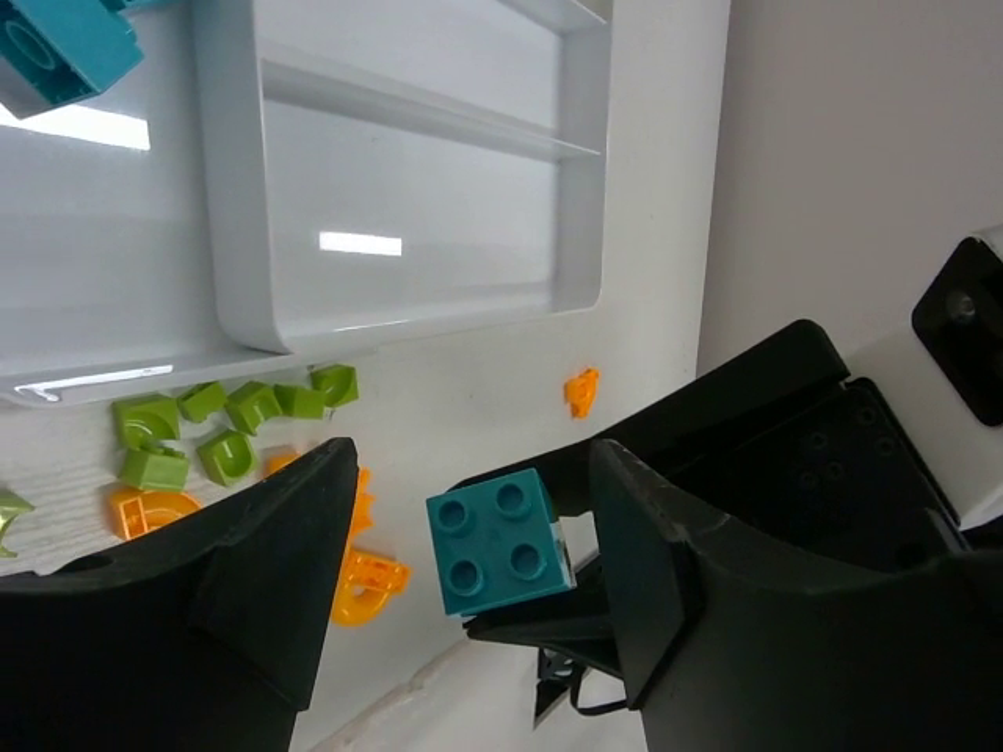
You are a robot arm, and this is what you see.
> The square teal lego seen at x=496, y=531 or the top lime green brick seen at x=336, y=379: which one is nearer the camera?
The square teal lego.
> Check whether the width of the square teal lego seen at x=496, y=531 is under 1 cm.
No.
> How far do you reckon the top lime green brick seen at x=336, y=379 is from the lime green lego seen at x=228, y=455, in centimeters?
5.9 cm.
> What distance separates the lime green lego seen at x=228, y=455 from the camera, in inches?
9.5 in.
